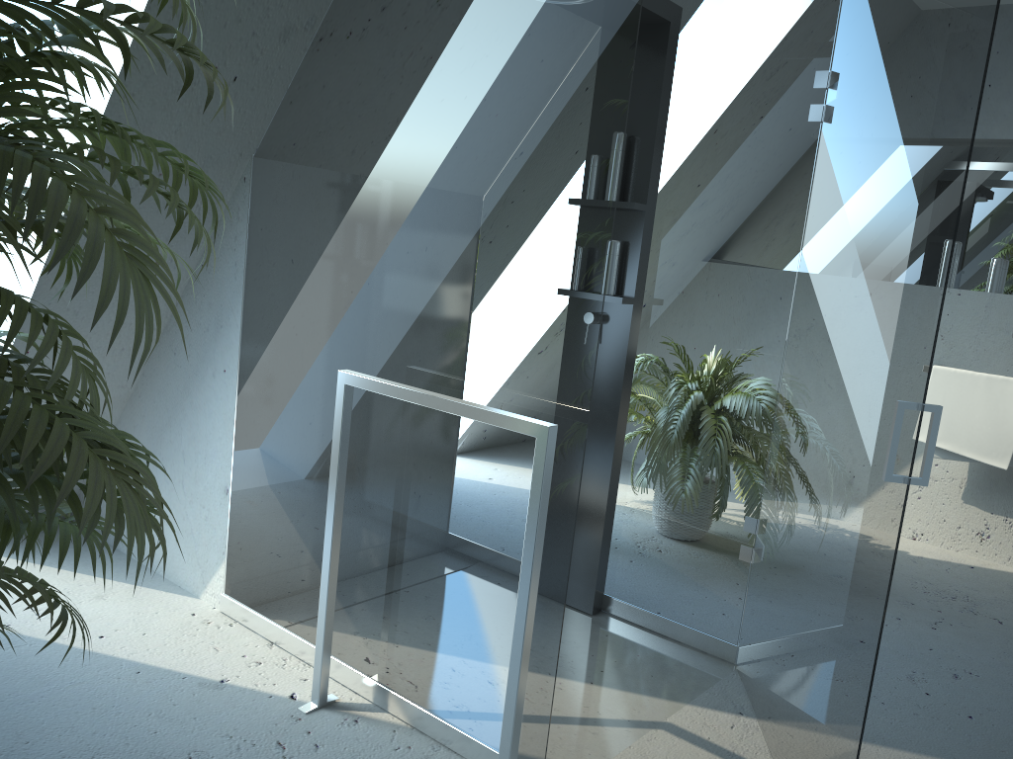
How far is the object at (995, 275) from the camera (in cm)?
404.8
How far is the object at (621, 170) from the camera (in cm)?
277.2
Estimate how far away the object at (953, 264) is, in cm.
417.3
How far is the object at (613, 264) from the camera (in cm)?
280.7
